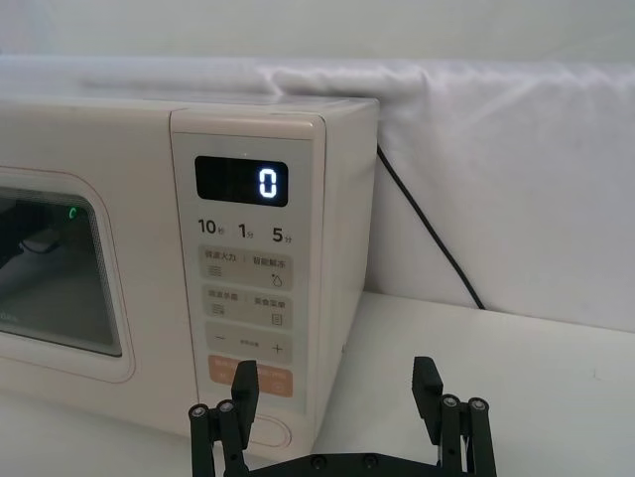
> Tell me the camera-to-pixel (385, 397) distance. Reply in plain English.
Roughly 366 mm from the viewpoint.
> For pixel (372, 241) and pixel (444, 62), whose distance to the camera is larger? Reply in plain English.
Pixel (372, 241) is further.
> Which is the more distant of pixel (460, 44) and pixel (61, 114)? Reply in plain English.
Pixel (460, 44), it's more distant.
